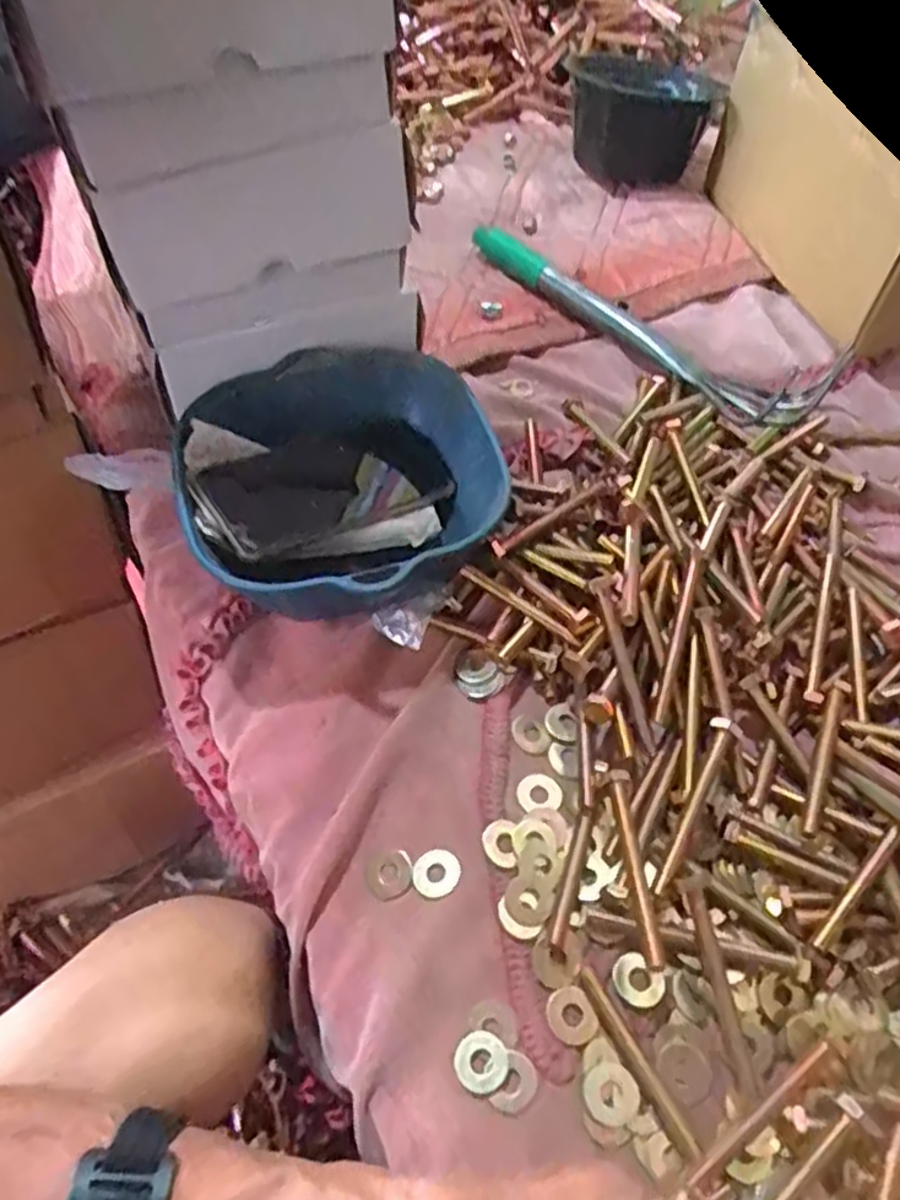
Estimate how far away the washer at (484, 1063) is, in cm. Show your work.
Opposite edges: (482, 1029), (482, 1098)
Actual size: about 3.2 cm
Apparent size = 1098 - 1029 = 69 px
Focal length: about 820 px
Distance = focal length * actual size / apparent size = 820 * 3.2 / 69 = 38.0 cm
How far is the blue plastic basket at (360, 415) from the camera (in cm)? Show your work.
Opposite edges: (173, 487), (511, 489)
Actual size: about 21.6 cm
Apparent size = sqrt((511 - 173)^2 + (489 - 487)^2) = 338 px
Distance = focal length * actual size / apparent size = 820 * 21.6 / 338 = 52.4 cm
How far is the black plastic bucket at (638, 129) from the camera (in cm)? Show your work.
Opposite edges: (571, 96), (725, 96)
Actual size: about 16.0 cm
Apparent size = 725 - 571 = 154 px
Distance = focal length * actual size / apparent size = 820 * 16.0 / 154 = 85.2 cm
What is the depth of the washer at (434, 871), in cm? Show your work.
Opposite edges: (436, 849), (436, 900)
Actual size: about 2.7 cm
Apparent size = 900 - 849 = 51 px
Distance = focal length * actual size / apparent size = 820 * 2.7 / 51 = 43.4 cm
